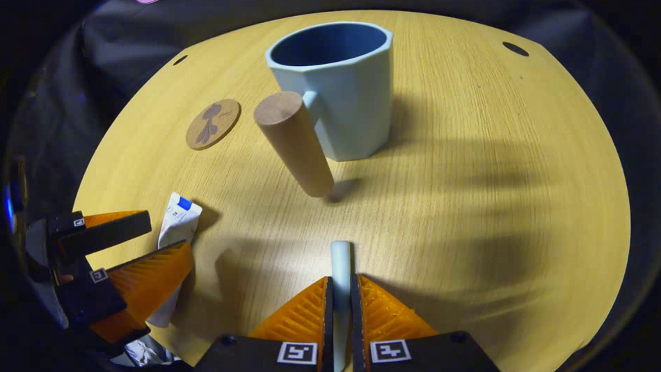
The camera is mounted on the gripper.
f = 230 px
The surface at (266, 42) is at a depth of 0.331m.
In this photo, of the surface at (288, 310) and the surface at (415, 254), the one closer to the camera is the surface at (288, 310).
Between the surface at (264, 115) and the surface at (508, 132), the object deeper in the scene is the surface at (508, 132).
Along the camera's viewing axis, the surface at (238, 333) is 0.128m out.
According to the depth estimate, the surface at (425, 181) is 0.154m from the camera.
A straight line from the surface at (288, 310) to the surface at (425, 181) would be 0.132m long.
